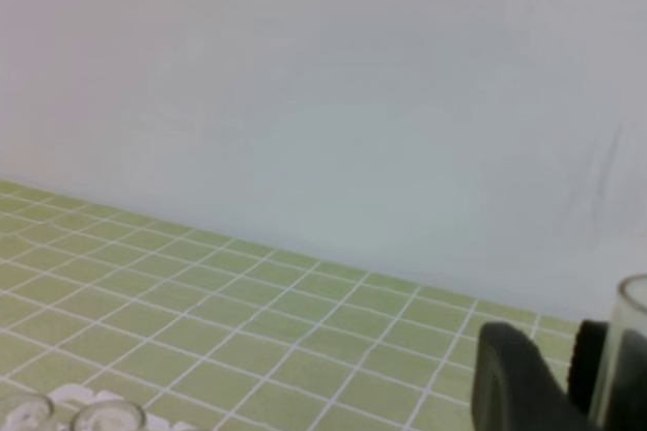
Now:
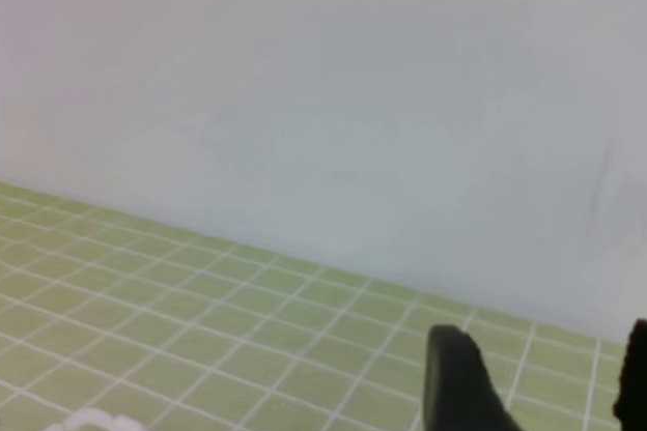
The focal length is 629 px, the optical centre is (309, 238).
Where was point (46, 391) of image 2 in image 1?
[29, 378]
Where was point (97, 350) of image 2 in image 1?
[85, 339]
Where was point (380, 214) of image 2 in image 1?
[378, 205]
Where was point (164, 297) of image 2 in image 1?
[156, 288]
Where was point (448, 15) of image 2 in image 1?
out of view
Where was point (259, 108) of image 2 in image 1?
[255, 97]
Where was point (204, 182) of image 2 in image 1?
[200, 175]
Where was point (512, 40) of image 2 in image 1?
[514, 21]
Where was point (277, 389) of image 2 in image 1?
[271, 377]
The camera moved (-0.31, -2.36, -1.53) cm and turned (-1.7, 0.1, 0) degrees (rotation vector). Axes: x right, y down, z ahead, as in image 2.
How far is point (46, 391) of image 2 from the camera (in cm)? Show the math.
Match in image 1: (29, 378)
Lens distortion: small
With the camera's turn undone = (29, 378) rotated by (1.7, -0.1, 0) degrees = (29, 359)
Disparity in y = 359 − 391 = -32 px
Pixels from centre = 359 − 238 = 121 px
Depth = (focal length × move down − pixels from centre × move ahead) / disparity = (629 × (-2.36) − 121 × (-1.53)) / (-32) = (-1484.44 − (-185.13)) / (-32) = -1299.31 / (-32) = 40.6 cm
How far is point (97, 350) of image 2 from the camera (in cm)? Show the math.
Match in image 1: (85, 339)
Lens distortion: small
With the camera's turn undone = (85, 339) rotated by (1.7, -0.1, 0) degrees = (85, 320)
Disparity in y = 320 − 350 = -30 px
Pixels from centre = 320 − 238 = 82 px
Depth = (focal length × move down − pixels from centre × move ahead) / disparity = (629 × (-2.36) − 82 × (-1.53)) / (-30) = (-1484.44 − (-125.46)) / (-30) = -1358.98 / (-30) = 45.3 cm
